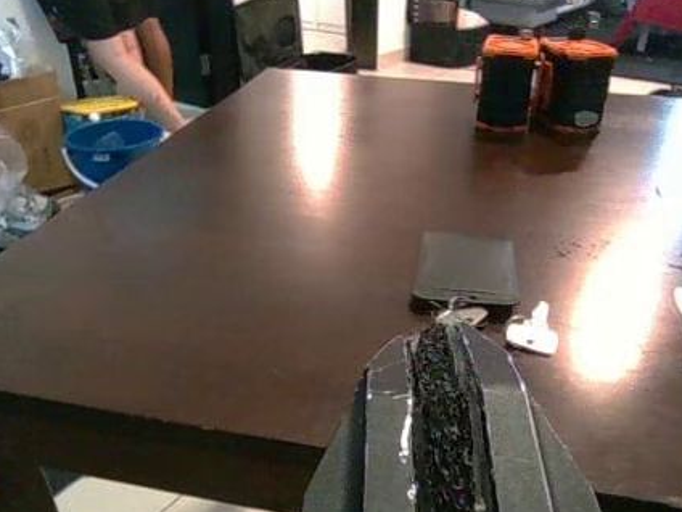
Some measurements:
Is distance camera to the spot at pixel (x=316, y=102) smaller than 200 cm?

yes

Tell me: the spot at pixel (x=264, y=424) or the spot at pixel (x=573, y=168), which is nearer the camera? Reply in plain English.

Measured from the camera, the closer of the spot at pixel (x=264, y=424) and the spot at pixel (x=573, y=168) is the spot at pixel (x=264, y=424).

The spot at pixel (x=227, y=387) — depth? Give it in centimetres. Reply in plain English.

The estimated depth of the spot at pixel (x=227, y=387) from the camera is 34.2 cm.

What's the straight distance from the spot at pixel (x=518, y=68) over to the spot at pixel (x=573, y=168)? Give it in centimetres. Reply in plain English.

The vector from the spot at pixel (x=518, y=68) to the spot at pixel (x=573, y=168) has a length of 13.2 cm.

